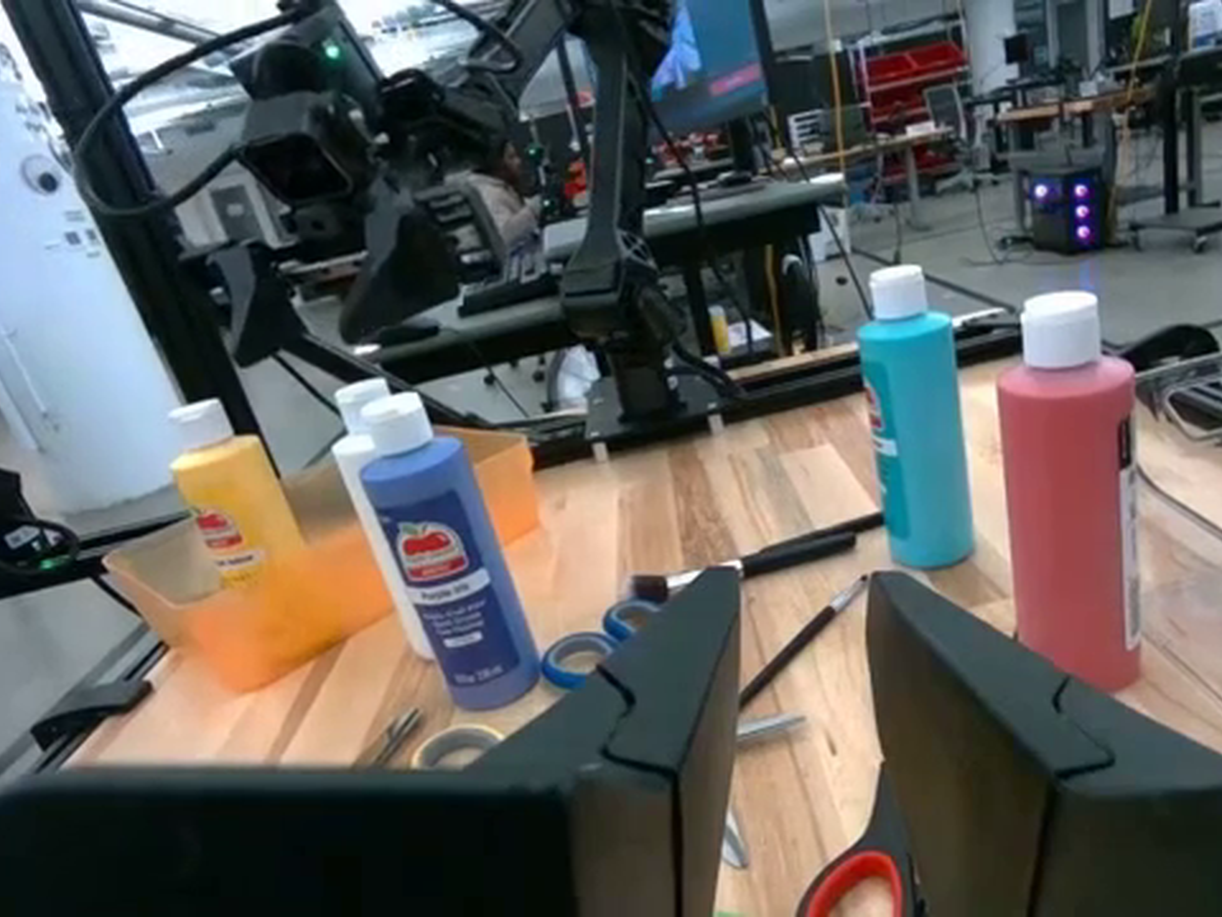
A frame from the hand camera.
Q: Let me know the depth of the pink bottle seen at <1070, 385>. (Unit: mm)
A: 298
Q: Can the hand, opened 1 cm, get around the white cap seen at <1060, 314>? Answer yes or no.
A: no
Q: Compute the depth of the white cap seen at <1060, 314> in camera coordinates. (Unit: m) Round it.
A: 0.30
